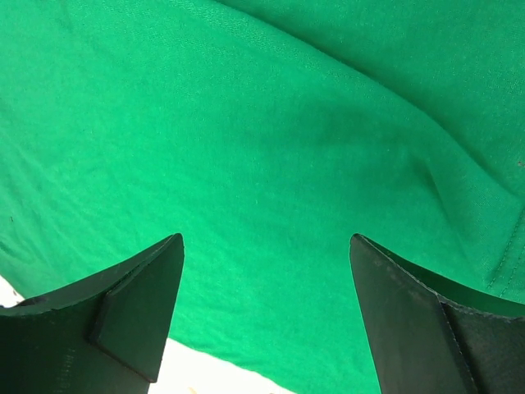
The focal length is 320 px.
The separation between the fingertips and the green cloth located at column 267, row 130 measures 2.8 in.
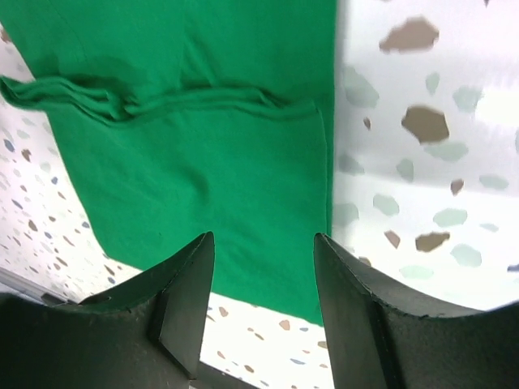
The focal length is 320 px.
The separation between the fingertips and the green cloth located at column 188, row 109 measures 3.1 in.
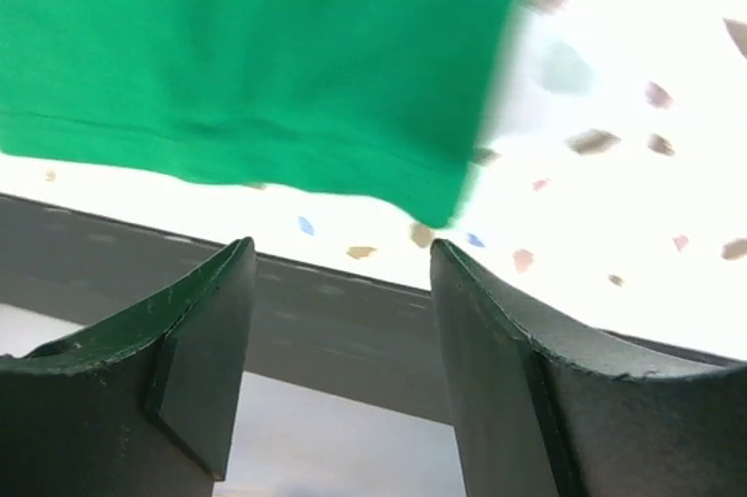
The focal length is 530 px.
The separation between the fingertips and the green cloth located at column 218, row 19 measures 3.2 in.
